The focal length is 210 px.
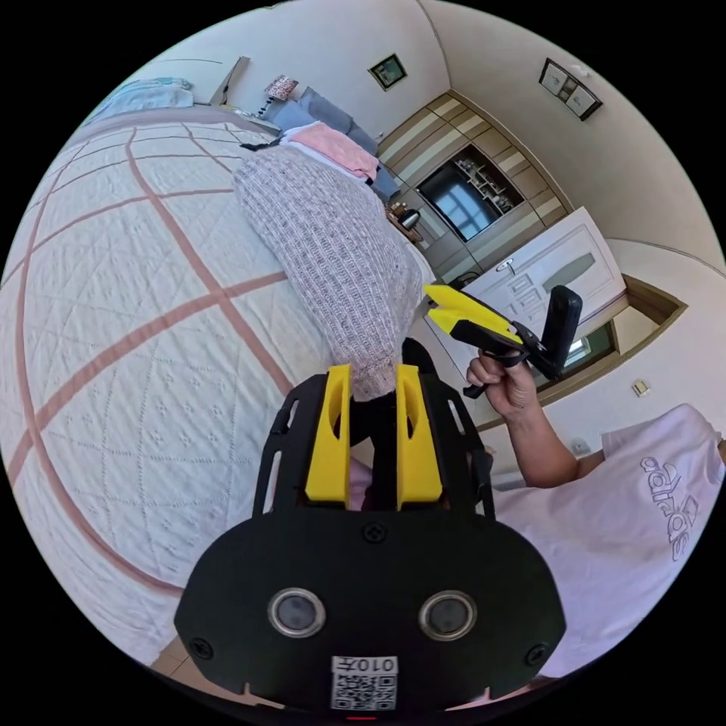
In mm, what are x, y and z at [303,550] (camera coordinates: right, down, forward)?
(-16, 46, 41)

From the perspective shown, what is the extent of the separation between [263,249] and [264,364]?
6.27 inches

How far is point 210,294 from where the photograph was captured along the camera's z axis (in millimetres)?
149

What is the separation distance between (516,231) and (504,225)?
219 millimetres

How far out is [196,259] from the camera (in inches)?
5.81

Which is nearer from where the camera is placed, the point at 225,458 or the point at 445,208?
the point at 225,458

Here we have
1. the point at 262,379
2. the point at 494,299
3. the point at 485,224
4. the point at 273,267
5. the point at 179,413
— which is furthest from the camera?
the point at 485,224

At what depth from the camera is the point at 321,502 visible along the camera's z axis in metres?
0.06

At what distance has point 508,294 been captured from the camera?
1.77m

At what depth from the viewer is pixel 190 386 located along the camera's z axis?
0.381 feet

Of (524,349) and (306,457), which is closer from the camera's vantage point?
(306,457)

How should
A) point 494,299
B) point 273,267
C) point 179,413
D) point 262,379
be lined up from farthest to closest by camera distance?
1. point 494,299
2. point 273,267
3. point 262,379
4. point 179,413

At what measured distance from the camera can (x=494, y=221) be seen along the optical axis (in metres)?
2.68

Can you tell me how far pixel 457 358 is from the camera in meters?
2.40

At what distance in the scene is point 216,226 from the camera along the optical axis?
0.18 meters

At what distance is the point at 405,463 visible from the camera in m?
0.07

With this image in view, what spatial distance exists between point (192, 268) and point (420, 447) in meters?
0.23

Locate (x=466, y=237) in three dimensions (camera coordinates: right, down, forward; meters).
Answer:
(1.737, -2.291, 3.011)

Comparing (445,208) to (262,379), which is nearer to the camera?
(262,379)

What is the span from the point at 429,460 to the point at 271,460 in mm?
59

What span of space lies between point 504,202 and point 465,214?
2.520 ft

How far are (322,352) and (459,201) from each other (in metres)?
4.15

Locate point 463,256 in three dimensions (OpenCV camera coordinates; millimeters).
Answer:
(1691, -1988, 3184)
